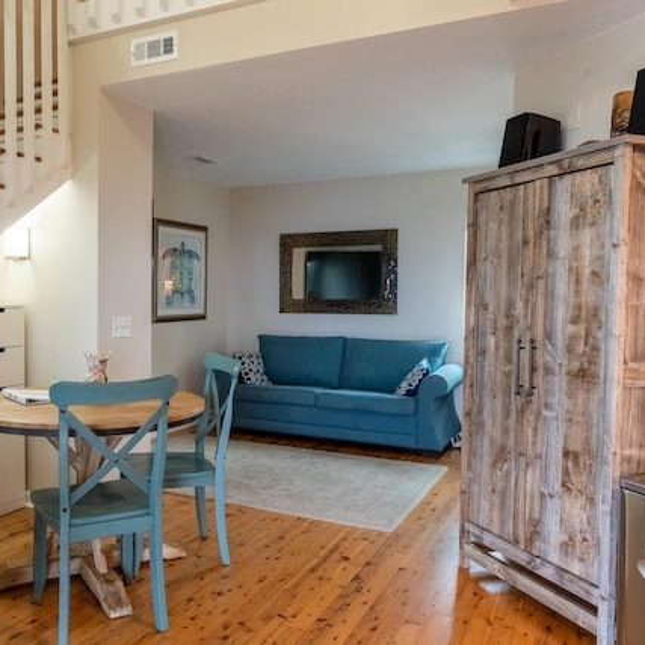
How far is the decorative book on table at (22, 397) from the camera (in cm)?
297.5
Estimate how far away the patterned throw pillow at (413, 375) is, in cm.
525.8
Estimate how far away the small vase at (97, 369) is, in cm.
315.0
